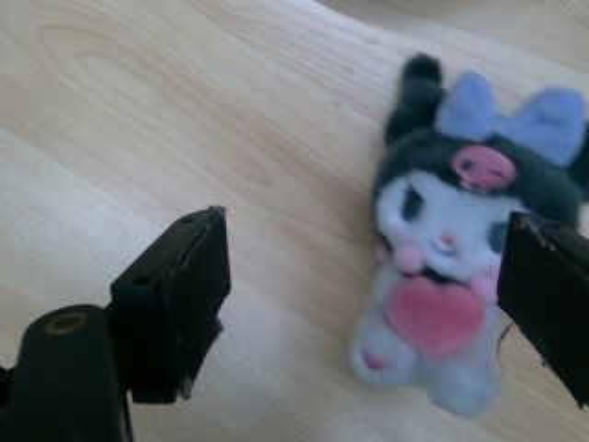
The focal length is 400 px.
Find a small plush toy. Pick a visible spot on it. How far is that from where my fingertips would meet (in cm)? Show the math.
Where the fingertips would meet: at (362, 244), depth ≈ 11.2 cm
Small plush toy: at (451, 267), depth ≈ 13.4 cm
Ahead = object depth − fingertip depth = 13.4 − 11.2 = 2.2 cm
Right of the fingertips ≈ 3.2 cm
Down from the fingertips ≈ 0.9 cm
Straight-line distance = √(ahead² + right² + down²) = √(2.2² + 3.2² + 0.9²) = 4.0 cm
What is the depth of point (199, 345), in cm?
8.1
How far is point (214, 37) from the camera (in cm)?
18.0
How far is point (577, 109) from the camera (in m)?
0.14
